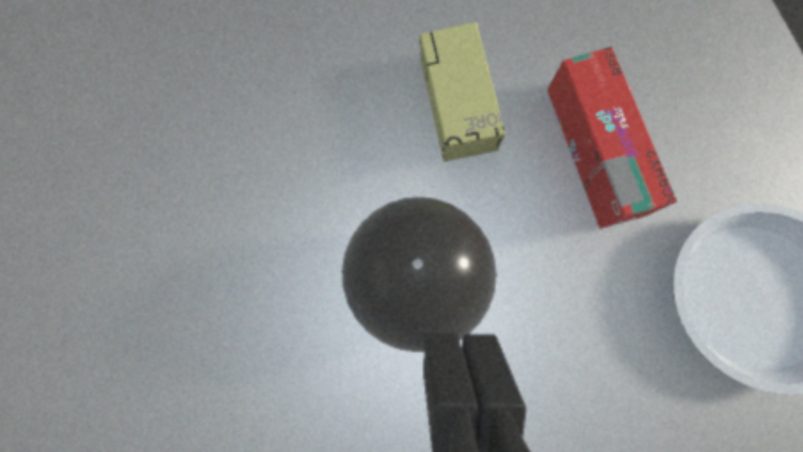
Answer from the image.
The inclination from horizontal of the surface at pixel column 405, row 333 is 53°.
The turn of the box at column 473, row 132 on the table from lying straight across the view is 79°.
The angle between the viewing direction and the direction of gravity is 12°.
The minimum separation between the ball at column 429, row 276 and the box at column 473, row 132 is 31 mm.
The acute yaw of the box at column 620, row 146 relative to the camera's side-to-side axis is 75°.
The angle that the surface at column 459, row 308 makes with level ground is 43°.
